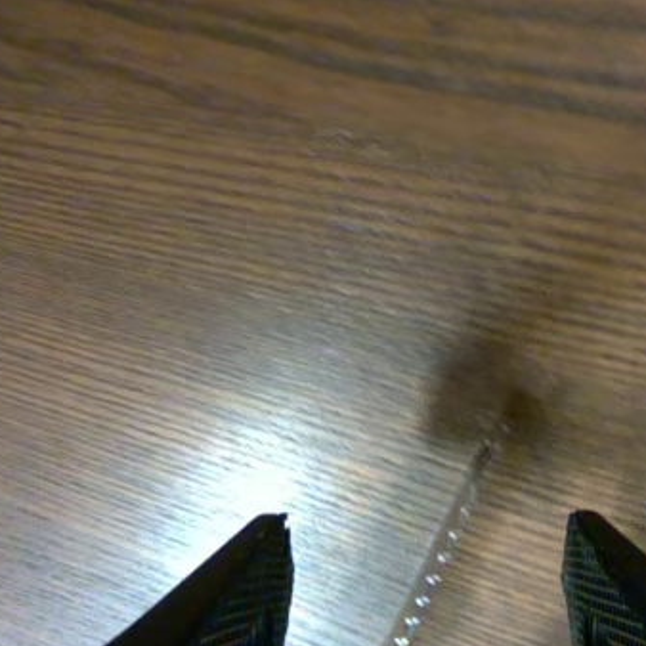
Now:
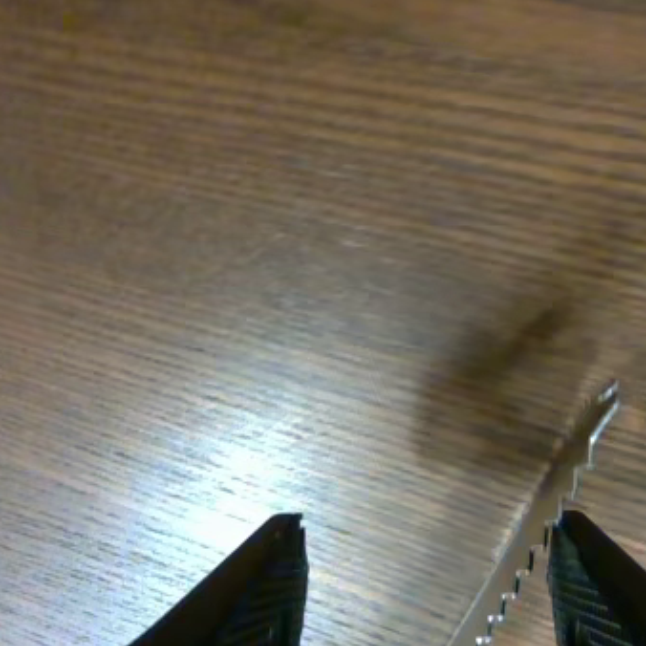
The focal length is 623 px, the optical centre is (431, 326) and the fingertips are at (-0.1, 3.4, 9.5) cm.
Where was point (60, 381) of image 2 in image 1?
[22, 417]
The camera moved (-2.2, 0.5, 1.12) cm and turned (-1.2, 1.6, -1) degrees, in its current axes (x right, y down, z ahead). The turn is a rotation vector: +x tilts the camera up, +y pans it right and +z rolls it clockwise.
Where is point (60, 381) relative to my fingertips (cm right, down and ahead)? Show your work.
In image 1: (22, 417)
Lens distortion: small
Without the rotation = (22, 417) rotated by (1.2, -1.6, 1) degrees = (-4, 398)
Parallax in x = -4 - 60 = -64 px
Pixels from centre = -4 - 431 = -435 px
Depth = (focal length * move right - pixels from centre * move ahead) / parallax = (623 * (-2.2) - (-435) * 1.12) / (-64) = (-1370.6 - (-487.2)) / (-64) = -883.4 / (-64) = 13.8 cm
Right of the camera = (x - centre x) * depth / focal length = (60 - 431) * 13.8 / 623 = -8.2 cm
Down from the camera = (y - centre y) * depth / focal length = (381 - 326) * 13.8 / 623 = 1.2 cm
Offset = (right, down, depth) - fingertips = (-8.2, 1.2, 13.8) - (-0.1, 3.4, 9.5) = (-8.1, -2.2, 4.3) cm
Would closing now pinch that exact spot? no
